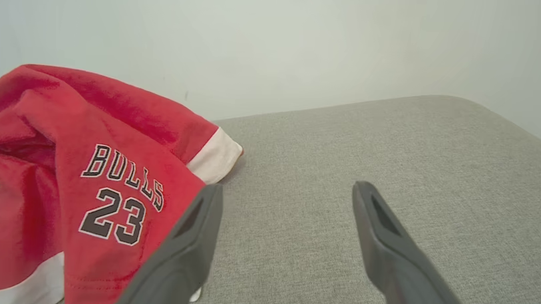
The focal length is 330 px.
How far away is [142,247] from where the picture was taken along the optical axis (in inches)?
8.91

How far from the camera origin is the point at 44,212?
8.94 inches

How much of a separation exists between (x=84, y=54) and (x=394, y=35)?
586 millimetres

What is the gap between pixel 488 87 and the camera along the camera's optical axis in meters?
0.67

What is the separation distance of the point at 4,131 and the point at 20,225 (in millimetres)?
69

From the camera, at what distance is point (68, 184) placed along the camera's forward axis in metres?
0.21

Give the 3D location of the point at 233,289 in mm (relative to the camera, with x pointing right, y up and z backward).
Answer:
(-26, -98, -226)

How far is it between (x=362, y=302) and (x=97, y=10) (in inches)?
25.55

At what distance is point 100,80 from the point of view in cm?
28.9

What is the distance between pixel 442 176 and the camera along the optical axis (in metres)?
0.30

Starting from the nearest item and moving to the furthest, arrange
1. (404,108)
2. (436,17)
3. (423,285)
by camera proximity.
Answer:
1. (423,285)
2. (404,108)
3. (436,17)

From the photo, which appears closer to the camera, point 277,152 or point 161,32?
point 277,152

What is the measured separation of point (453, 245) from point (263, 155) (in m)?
0.22

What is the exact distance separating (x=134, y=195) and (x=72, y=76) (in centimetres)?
11.8

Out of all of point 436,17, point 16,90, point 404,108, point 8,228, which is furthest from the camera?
point 436,17

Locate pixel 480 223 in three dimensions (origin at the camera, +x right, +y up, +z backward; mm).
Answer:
(173, -58, -246)

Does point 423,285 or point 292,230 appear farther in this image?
point 292,230

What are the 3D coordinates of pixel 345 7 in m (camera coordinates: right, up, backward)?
(0.141, 0.266, -0.612)

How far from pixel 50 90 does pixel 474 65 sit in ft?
2.37

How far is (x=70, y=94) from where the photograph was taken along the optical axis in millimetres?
250

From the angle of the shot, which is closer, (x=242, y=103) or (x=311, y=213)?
(x=311, y=213)

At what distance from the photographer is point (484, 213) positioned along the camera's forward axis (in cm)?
25.5

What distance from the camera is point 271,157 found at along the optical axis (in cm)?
37.2
